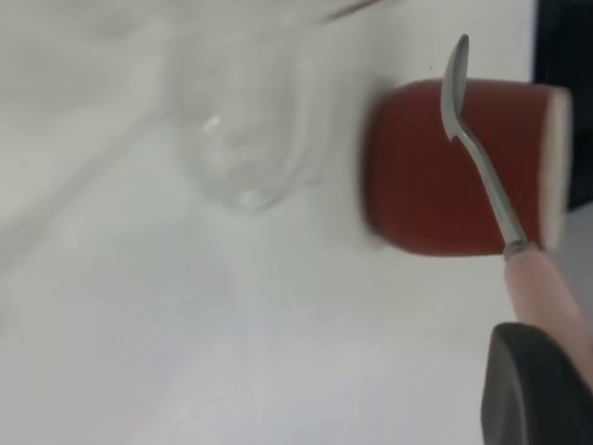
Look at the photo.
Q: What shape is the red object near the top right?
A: Roughly cylindrical, like a cup
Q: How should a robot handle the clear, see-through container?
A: Grip it gently around its sides, since it may be breakable or slippery.
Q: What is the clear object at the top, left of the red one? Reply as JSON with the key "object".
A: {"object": "clear glass or cup"}
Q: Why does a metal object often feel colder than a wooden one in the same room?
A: Metal conducts heat away from your skin faster than wood does.
Q: Could you work out the distance between the pink spoon at <542, 292> and the surface at <320, 257> in cm? Tell me briefly.
A: Looks like 21.7cm.
Q: Find which of the surface at <439, 160> and the pink spoon at <542, 292> lies farther from the camera. Tell me briefly.
A: The surface at <439, 160>, by depth.
